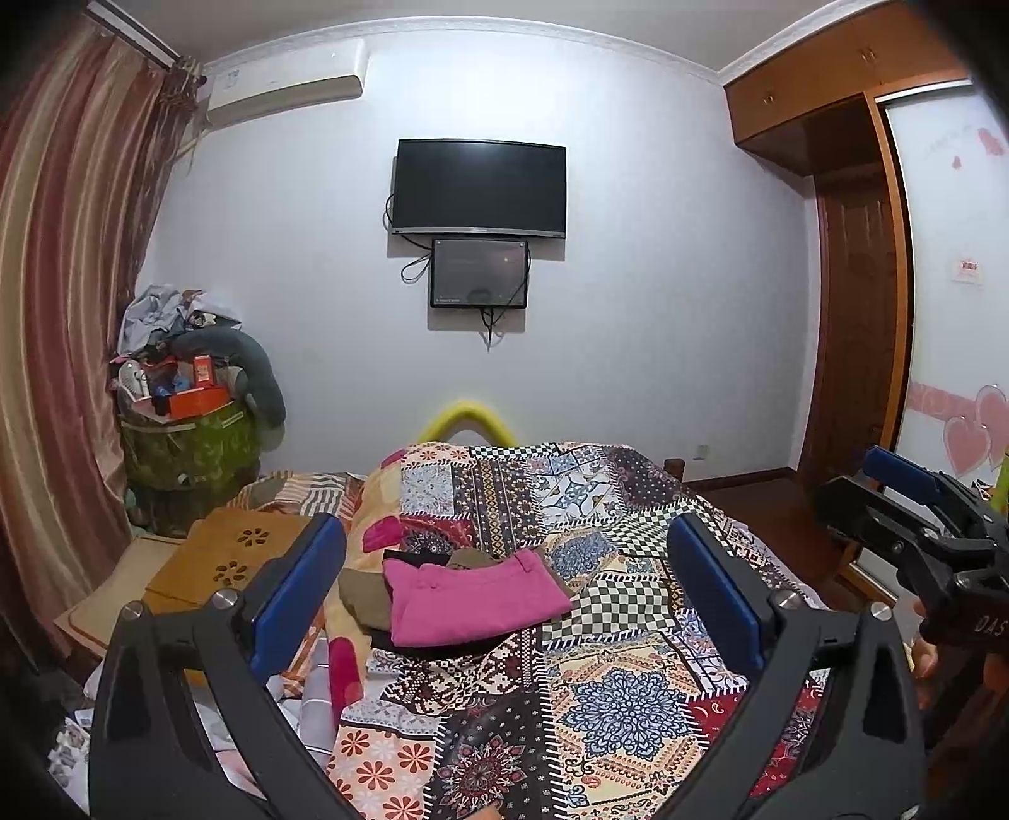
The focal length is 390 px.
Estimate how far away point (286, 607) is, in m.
0.07
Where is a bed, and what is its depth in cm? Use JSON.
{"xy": [630, 694], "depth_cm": 31.1}
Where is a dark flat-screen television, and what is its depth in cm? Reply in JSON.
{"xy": [478, 188], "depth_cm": 141.4}
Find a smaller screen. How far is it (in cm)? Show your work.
Location: (478, 272)
Endpoints: (431, 272), (525, 273)
Span in the image = sqrt((525 - 431)**2 + (273 - 272)**2) = 94 px
Real span ~ 38.2 cm
Distance from the camera = focal length * real span / span in the image = 390 * 38.2 / 94 = 158.5 cm
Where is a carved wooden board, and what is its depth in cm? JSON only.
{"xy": [233, 556], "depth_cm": 60.9}
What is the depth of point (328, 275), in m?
1.48
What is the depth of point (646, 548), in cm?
61.8
